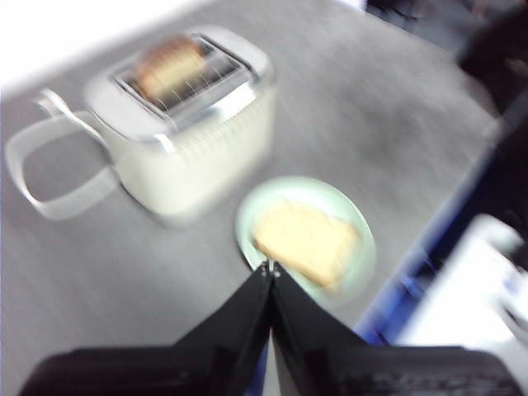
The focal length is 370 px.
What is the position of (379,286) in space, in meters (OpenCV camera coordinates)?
(0.159, 0.128, 0.547)

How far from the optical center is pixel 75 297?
510 mm

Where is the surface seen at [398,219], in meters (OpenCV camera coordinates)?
(0.211, 0.034, 0.619)

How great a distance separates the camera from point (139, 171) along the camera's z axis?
0.491 metres

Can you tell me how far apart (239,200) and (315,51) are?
45.5 centimetres

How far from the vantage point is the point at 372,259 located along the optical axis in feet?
1.872

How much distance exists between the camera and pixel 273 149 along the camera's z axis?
690 mm

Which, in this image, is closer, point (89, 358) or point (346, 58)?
point (89, 358)

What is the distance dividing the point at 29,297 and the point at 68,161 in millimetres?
244

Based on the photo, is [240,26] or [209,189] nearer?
[209,189]

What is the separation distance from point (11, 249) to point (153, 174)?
0.252m

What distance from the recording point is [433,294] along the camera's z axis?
54.0 centimetres

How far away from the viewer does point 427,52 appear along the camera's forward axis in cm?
90.1

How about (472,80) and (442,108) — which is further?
(472,80)

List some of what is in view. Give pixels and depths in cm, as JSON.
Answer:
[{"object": "bread", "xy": [306, 240], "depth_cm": 56.9}]

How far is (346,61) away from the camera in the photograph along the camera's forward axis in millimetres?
864

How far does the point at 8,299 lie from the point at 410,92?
0.810 metres

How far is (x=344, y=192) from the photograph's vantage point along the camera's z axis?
64.4 cm
